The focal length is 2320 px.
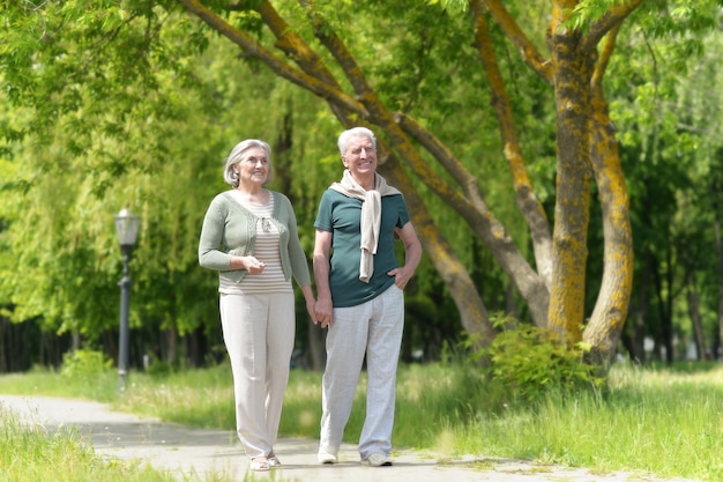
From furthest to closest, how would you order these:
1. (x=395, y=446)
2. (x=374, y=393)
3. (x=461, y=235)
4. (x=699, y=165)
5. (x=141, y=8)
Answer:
(x=699, y=165), (x=461, y=235), (x=141, y=8), (x=395, y=446), (x=374, y=393)

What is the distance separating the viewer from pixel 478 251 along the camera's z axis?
4859cm

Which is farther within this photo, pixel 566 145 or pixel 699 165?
pixel 699 165

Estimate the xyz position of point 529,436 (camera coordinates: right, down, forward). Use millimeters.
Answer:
(1182, 1373, 16297)

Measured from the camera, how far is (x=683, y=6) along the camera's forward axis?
742 inches

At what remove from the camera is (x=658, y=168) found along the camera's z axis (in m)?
59.5

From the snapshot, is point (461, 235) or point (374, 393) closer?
point (374, 393)

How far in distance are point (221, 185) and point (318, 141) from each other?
213 centimetres

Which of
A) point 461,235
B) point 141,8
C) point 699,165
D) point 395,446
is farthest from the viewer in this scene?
point 699,165

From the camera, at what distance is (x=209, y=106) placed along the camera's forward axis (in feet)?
96.0

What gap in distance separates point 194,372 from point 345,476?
29044mm

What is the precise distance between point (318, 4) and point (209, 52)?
20.2m

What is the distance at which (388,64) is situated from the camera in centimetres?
2822

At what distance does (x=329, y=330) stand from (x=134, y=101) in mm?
11583

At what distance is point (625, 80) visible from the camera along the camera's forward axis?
32281mm

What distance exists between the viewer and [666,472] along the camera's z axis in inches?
541

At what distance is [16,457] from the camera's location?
1306 cm

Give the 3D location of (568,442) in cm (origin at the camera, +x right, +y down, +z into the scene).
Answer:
(140, 136, 1564)

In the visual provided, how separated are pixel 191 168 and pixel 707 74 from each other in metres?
12.4

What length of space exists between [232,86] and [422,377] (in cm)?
1318

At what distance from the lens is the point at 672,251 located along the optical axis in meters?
76.3

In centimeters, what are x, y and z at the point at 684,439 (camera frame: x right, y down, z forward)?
(204, 126, 1466)

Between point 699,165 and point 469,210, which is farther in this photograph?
point 699,165
